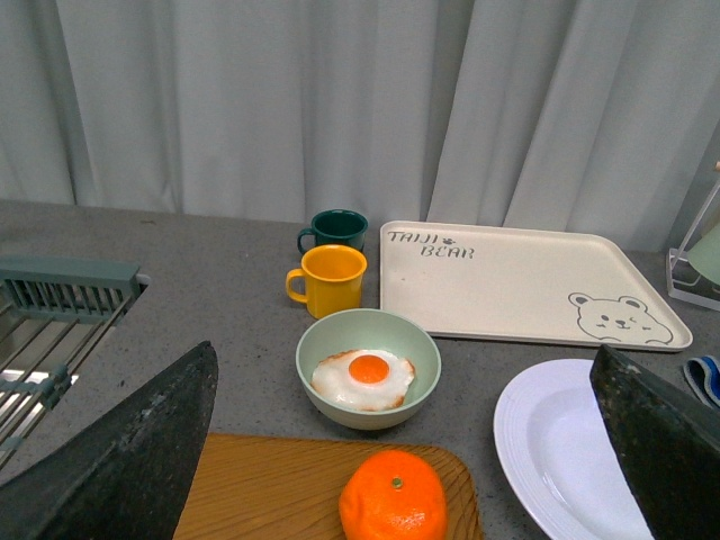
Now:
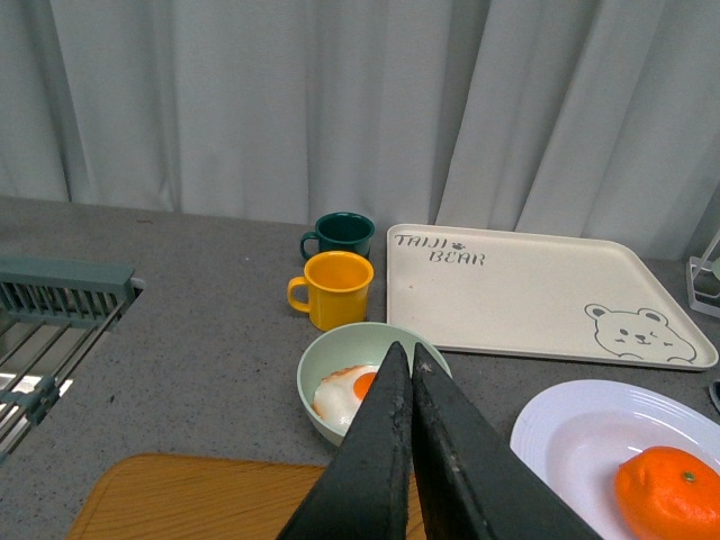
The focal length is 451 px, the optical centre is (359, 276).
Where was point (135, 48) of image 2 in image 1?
[138, 57]
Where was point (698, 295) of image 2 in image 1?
[675, 283]
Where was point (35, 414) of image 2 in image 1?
[49, 399]
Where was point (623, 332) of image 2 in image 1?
[604, 318]
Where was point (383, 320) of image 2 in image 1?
[376, 308]
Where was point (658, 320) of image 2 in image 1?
[638, 306]
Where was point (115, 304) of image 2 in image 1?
[121, 300]
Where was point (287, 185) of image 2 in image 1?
[284, 185]
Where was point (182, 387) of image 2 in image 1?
hidden
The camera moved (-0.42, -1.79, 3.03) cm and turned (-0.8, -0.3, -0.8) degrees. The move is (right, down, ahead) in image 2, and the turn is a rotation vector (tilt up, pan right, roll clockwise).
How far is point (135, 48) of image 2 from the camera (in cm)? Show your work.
In image 1: (138, 57)
Lens distortion: small
With the camera's turn undone = (138, 57) rotated by (0.8, 0.3, 0.8) degrees = (143, 47)
Disparity in x = 143 - 135 = 8 px, too small to triangulate
Depth ≈ 60.1 cm
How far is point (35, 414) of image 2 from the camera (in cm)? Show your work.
In image 1: (49, 399)
Lens distortion: small
With the camera's turn undone = (49, 399) rotated by (0.8, 0.3, 0.8) degrees = (52, 388)
Disparity in y = 388 - 414 = -26 px
Pixels from centre = 388 - 276 = 112 px
Depth = (focal length · move down - pixels from centre · move ahead) / disparity = (451 · (-1.79) - 112 · 3.03) / (-26) = (-807.29 - 339.36) / (-26) = -1146.65 / (-26) = 44.1 cm
